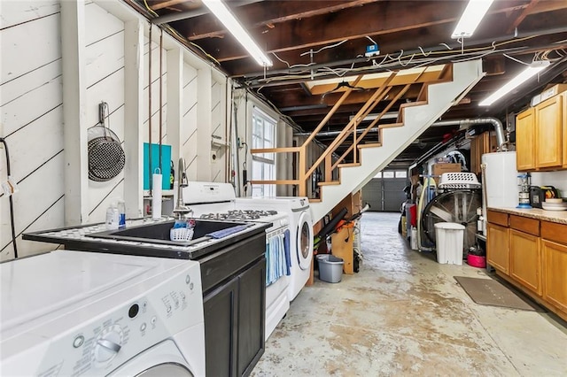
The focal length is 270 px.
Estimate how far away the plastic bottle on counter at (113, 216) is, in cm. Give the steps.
Endpoints: (112, 203), (112, 229)
Real span ≈ 15.1 cm
Span in the image = 229 - 203 = 26 px
Distance from the camera = focal length · real span / span in the image = 270 · 15.1 / 26 = 156.8 cm
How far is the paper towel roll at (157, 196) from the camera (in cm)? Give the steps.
Endpoints: (156, 173), (156, 218)
Real span ≈ 35.0 cm
Span in the image = 218 - 173 = 45 px
Distance from the camera = focal length · real span / span in the image = 270 · 35.0 / 45 = 210.0 cm
